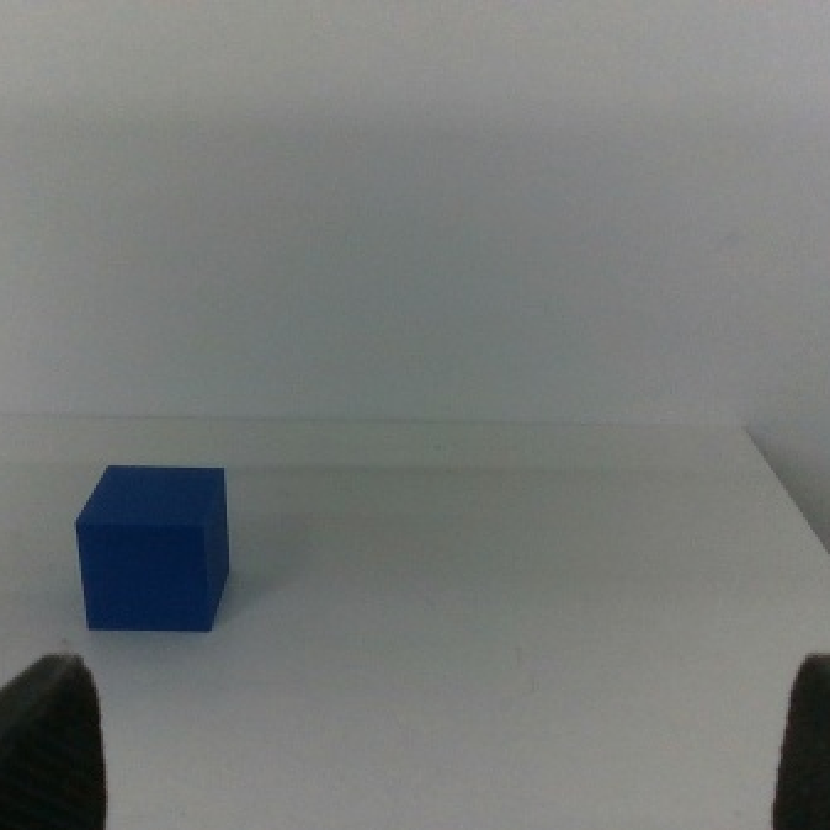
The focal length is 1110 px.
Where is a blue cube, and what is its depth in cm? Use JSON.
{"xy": [151, 520], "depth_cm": 43.7}
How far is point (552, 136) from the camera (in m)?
0.589
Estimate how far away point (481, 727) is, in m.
0.408
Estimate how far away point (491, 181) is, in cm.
59.9
